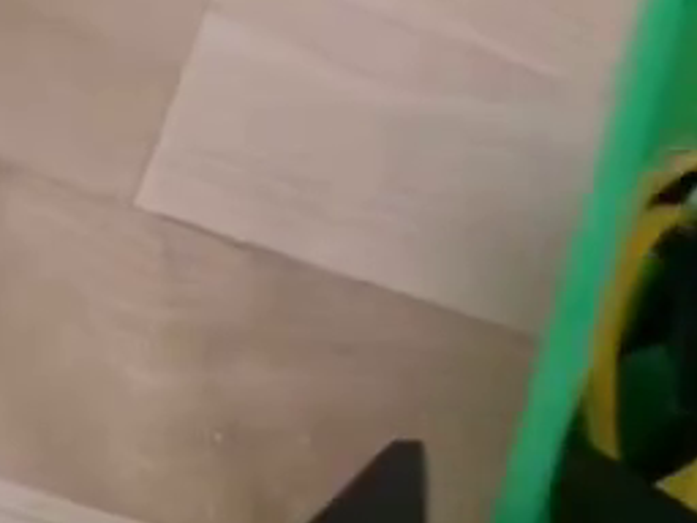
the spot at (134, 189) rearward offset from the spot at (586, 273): 57 mm.
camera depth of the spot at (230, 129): 154 mm.
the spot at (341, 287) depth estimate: 149 mm.
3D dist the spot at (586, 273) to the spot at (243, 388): 69 mm.
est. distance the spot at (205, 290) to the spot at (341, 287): 22 mm.
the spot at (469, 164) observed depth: 155 mm.
